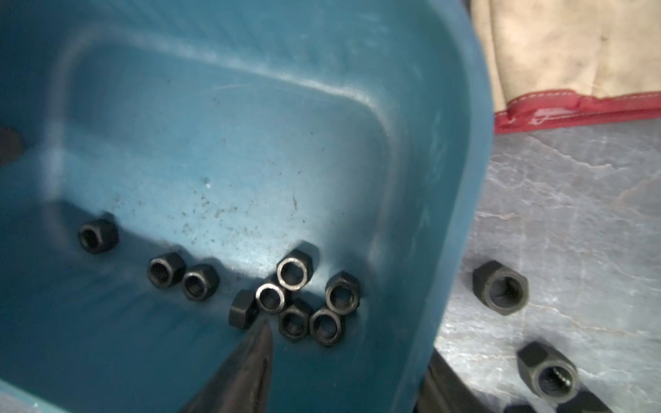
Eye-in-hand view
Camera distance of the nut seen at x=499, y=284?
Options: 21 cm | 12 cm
12 cm
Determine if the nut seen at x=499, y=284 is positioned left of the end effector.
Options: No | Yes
No
